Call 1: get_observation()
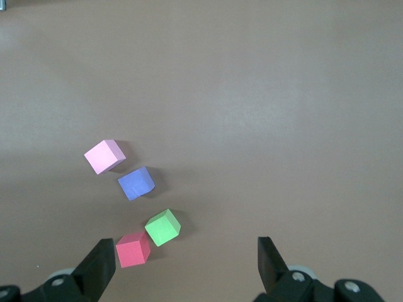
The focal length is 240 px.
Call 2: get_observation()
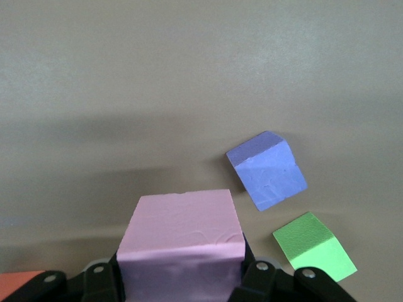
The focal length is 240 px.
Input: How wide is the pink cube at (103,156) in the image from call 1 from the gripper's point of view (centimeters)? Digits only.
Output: 8.1
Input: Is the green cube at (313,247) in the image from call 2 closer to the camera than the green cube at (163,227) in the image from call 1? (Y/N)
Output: Y
